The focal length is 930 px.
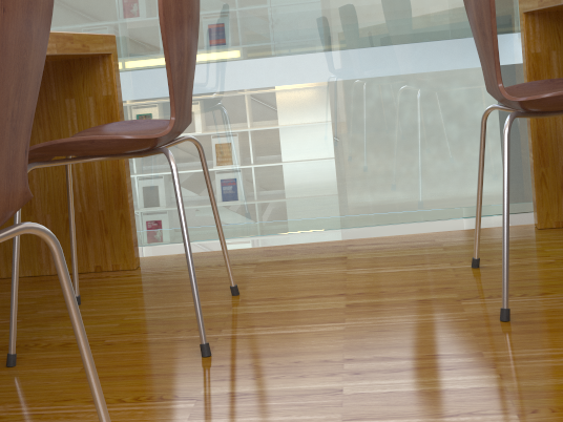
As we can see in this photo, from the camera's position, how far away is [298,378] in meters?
1.51

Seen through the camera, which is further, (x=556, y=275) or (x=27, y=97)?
(x=556, y=275)

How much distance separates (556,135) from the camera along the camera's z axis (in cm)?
241

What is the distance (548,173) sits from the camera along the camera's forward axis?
2.43 meters

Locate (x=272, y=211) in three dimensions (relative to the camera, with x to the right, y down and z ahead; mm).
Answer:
(-25, 1, 2504)

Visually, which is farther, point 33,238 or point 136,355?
point 33,238

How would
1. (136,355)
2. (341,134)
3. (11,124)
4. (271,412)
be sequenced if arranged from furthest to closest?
(341,134), (136,355), (271,412), (11,124)

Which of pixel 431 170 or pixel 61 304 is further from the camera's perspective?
pixel 431 170

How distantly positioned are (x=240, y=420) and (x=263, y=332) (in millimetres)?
418

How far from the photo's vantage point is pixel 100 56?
2.30 m

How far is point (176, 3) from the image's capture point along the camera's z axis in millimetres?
1636

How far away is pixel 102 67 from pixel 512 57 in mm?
1058

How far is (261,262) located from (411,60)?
659 millimetres

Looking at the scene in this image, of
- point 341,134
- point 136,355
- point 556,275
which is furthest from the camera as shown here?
point 341,134

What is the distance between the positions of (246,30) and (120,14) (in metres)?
0.34

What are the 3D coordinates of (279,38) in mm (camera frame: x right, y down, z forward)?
(-4, -454, 2427)

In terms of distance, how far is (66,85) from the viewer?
2324 mm

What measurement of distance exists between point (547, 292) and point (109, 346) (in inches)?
33.7

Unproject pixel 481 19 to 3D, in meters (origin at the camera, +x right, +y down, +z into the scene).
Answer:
(0.37, -0.36, 1.74)

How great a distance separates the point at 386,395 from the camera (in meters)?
1.41

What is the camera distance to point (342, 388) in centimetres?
145

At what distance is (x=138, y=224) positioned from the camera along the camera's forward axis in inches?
98.7

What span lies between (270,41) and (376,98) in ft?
1.04
